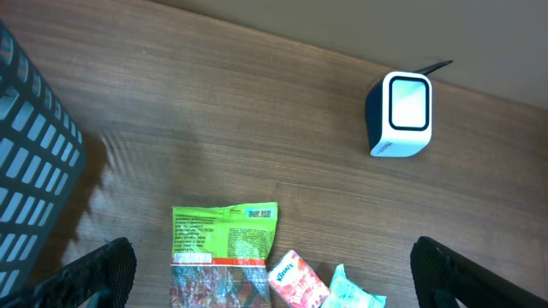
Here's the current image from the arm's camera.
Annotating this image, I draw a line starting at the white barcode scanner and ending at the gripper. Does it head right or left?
left
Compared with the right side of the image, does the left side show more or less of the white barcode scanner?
less
